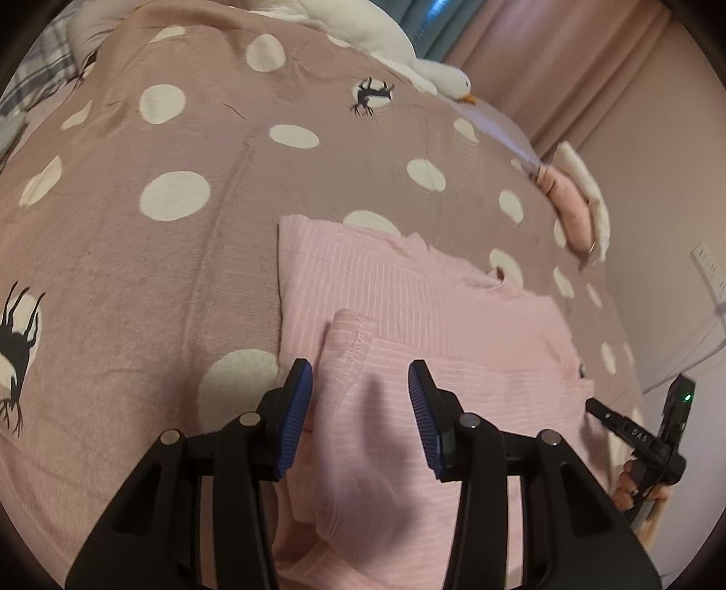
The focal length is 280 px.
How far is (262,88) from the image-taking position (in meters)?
0.302

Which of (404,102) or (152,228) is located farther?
(404,102)

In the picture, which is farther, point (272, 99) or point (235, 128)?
point (272, 99)

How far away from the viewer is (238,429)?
0.070 meters

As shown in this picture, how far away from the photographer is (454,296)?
9.92 inches

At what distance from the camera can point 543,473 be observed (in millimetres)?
53

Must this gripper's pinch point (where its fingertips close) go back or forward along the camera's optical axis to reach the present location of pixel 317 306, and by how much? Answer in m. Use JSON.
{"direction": "forward", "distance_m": 0.056}

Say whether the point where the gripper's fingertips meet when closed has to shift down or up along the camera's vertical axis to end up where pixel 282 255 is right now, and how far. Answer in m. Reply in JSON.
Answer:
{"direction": "up", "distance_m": 0.066}

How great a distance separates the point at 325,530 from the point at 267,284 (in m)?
0.155

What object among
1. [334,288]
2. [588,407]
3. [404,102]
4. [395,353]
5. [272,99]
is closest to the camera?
[395,353]

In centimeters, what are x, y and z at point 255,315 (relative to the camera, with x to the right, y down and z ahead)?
(-6.9, 1.1, 16.8)

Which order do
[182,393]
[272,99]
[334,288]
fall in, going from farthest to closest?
[272,99] > [334,288] > [182,393]

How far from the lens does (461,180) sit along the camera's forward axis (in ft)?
1.361

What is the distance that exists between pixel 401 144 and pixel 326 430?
1.336 feet

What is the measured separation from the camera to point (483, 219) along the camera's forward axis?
389 millimetres

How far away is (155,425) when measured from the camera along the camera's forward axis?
0.105 meters

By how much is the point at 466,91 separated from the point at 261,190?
90.4cm

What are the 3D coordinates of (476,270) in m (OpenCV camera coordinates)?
(0.122, -0.029, 0.286)

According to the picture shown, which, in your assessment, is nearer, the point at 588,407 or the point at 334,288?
the point at 334,288

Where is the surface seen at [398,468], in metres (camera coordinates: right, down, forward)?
(0.019, 0.095, 0.133)

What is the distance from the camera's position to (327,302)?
192 millimetres

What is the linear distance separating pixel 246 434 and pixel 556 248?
2.069 ft

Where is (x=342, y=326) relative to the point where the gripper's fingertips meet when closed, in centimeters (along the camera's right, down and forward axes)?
(-1.3, -1.7, 4.0)

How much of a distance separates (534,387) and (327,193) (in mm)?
288

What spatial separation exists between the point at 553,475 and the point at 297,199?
0.266 metres

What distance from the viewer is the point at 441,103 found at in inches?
17.59

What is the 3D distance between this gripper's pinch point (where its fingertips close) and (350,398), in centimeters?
2.6
